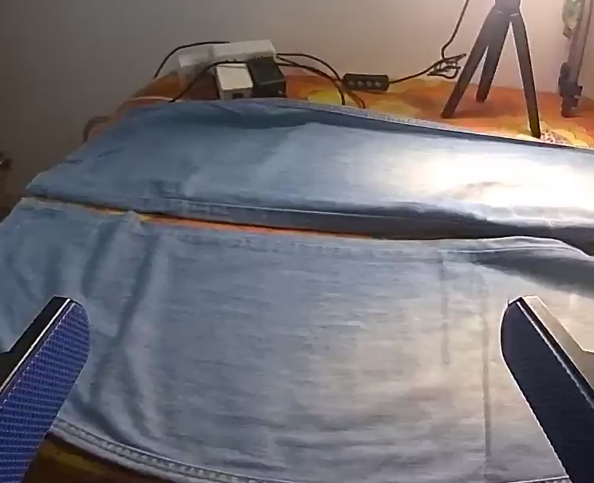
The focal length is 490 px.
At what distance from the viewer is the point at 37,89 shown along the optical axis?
841 millimetres

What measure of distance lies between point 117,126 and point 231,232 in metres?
0.28

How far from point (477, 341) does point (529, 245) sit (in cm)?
11.1

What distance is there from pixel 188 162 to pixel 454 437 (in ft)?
1.25

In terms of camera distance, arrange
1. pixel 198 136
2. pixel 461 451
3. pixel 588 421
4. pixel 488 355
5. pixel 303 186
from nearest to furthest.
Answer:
pixel 588 421 → pixel 461 451 → pixel 488 355 → pixel 303 186 → pixel 198 136

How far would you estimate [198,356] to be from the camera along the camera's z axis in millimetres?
320

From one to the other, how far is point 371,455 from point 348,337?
91mm

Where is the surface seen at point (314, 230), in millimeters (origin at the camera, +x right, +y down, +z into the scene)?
(15, -10, 429)

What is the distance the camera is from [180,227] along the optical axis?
428 millimetres

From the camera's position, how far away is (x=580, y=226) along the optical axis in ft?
1.28

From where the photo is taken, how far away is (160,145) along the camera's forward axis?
0.55 m

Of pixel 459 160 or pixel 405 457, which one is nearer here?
pixel 405 457

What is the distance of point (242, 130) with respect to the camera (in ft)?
1.88

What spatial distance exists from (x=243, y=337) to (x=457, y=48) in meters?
0.55

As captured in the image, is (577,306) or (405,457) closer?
(405,457)

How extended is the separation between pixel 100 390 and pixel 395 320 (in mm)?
205

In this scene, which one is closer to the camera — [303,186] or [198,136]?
[303,186]

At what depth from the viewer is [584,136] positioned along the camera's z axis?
22.01 inches

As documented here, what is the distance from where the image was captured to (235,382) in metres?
0.30

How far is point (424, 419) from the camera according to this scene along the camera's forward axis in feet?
0.90

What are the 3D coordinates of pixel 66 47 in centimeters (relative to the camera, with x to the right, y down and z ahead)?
(-42.1, -33.6, 77.2)

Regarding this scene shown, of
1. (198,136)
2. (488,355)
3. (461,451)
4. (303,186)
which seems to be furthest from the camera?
(198,136)

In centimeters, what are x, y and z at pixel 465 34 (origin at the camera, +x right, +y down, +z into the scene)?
(24.9, -29.5, 64.6)
